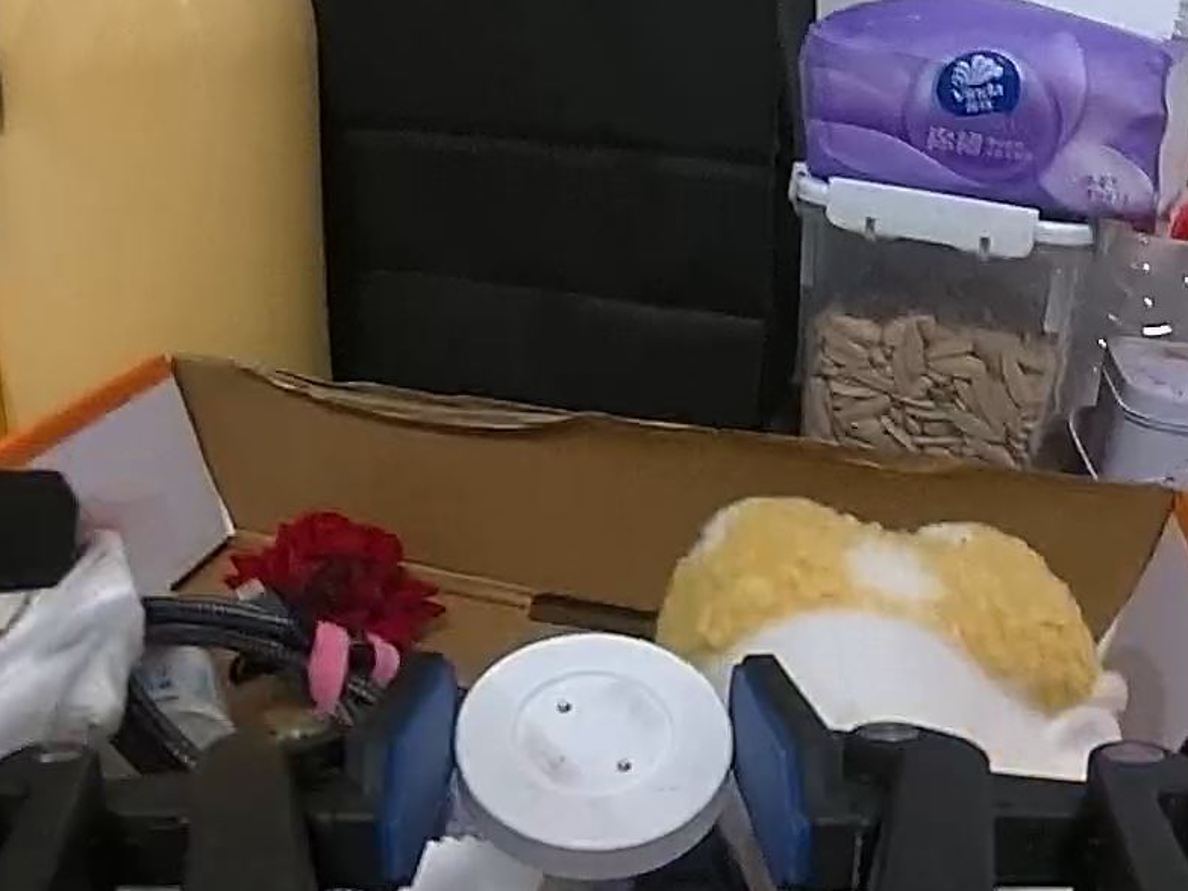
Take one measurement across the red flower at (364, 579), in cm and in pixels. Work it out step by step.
Actual span ≈ 5.4 cm
Edge pixels: (269, 545), (442, 607)
Apparent span = √((442 − 269)² + (607 − 545)²) = 184 px
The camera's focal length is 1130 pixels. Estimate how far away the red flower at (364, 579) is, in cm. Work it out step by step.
Distance = focal length × actual span / apparent span = 1130 × 5.4 / 184 = 33.2 cm
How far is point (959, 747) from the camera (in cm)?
9.1
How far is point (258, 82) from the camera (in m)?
0.37
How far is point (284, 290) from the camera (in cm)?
40.6
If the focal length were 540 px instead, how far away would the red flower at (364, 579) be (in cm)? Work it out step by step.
Distance = focal length × actual span / apparent span = 540 × 5.4 / 184 = 15.8 cm
